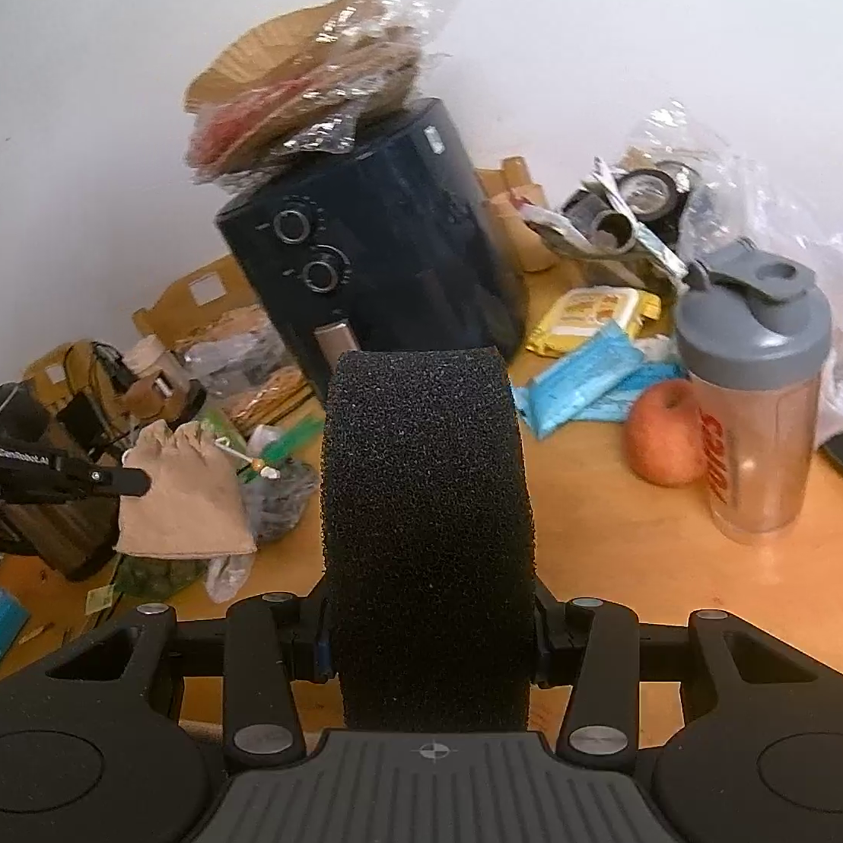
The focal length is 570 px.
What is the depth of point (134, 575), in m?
0.535
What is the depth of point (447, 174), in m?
0.481
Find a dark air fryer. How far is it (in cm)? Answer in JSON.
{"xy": [366, 249], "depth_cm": 47.2}
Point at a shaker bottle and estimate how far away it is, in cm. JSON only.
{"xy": [751, 324], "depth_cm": 23.5}
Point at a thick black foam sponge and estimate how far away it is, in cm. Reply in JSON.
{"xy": [425, 500], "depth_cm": 10.5}
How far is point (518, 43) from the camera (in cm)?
61.2
